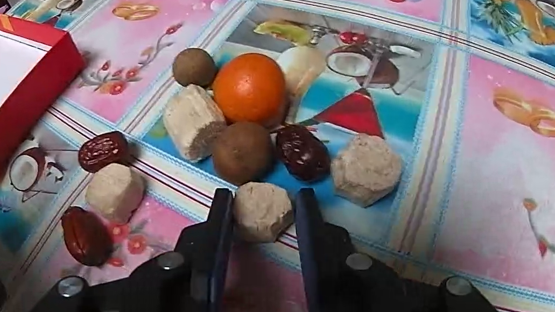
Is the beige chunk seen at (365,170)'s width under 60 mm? yes
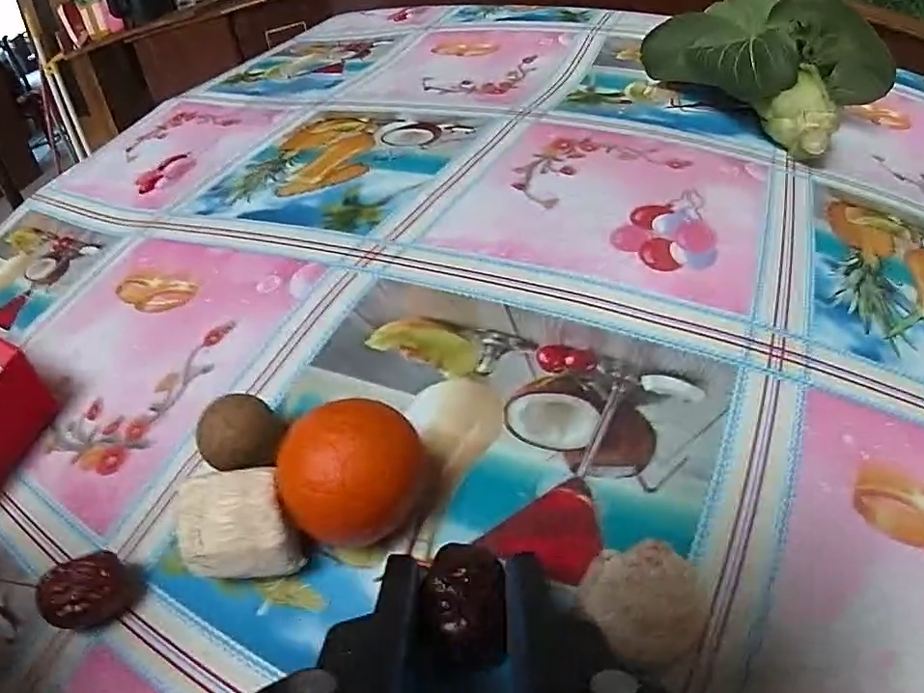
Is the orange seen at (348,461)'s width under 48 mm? yes
